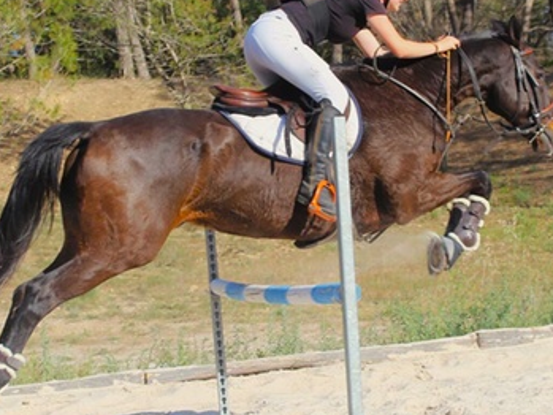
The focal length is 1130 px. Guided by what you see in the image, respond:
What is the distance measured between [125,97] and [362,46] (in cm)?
2510

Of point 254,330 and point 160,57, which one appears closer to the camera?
point 254,330

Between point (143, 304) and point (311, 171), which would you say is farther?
point (143, 304)

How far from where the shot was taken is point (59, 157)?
618 cm

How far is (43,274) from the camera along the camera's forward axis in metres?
6.05

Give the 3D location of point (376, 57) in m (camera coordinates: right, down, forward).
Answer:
(0.61, -0.92, 6.92)

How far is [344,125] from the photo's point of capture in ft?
18.6

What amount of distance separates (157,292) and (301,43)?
12151 millimetres

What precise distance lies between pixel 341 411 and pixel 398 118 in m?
2.31

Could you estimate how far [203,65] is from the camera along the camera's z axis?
3017 cm

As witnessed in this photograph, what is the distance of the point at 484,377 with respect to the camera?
28.0 feet

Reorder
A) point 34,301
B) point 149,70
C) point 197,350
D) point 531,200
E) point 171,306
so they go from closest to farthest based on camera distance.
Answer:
point 34,301
point 197,350
point 171,306
point 531,200
point 149,70

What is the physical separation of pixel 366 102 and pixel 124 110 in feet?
79.4

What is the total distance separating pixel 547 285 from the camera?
13998 millimetres

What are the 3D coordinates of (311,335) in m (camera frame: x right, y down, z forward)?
(0.38, 1.38, 12.33)

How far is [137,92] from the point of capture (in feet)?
104

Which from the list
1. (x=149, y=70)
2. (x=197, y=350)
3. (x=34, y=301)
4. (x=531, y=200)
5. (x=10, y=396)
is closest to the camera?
(x=34, y=301)

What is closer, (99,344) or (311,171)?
(311,171)

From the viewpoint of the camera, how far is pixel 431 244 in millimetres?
6528

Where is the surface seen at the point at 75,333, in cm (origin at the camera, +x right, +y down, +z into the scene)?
(-257, 161, 1456)

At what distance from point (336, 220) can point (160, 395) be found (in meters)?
3.70

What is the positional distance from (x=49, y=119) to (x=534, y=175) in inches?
450

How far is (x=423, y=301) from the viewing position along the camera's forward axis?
1303cm
